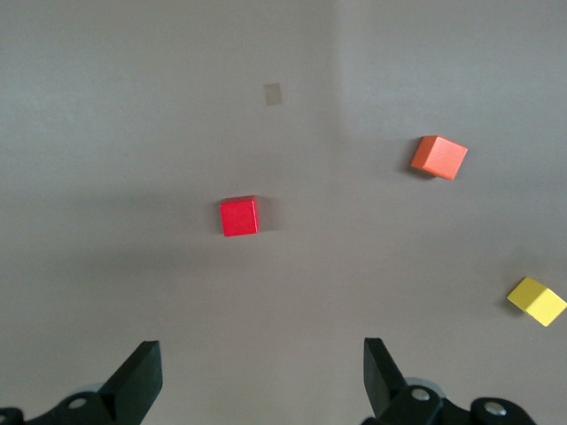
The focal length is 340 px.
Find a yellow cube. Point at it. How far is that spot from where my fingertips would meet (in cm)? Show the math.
Where the fingertips would meet: at (264, 346), depth ≈ 16.4 cm
Yellow cube: at (532, 297), depth ≈ 53.9 cm
Forward = object depth − fingertip depth = 53.9 − 16.4 = 37.5 cm
Right of the fingertips ≈ 40.1 cm
Down from the fingertips ≈ 6.6 cm
Straight-line distance = √(forward² + right² + down²) = √(37.5² + 40.1² + 6.6²) = 55.3 cm
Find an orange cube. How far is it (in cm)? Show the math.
Location: (439, 157)
Edge pixels: (418, 148), (460, 166)
Span in the image = √((460 − 418)² + (166 − 148)²) = 46 px
Actual span ≈ 6.2 cm
Distance = focal length × actual span ÷ span in the image = 340 × 6.2 ÷ 46 = 45.8 cm
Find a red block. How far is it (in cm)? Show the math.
Location: (239, 212)
Edge pixels: (237, 198), (242, 234)
Span in the image = √((242 − 237)² + (234 − 198)²) = 36 px
Actual span ≈ 5.4 cm
Distance = focal length × actual span ÷ span in the image = 340 × 5.4 ÷ 36 = 51.0 cm
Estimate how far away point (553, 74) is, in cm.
50.3
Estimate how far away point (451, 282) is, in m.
0.571
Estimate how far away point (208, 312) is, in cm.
56.8
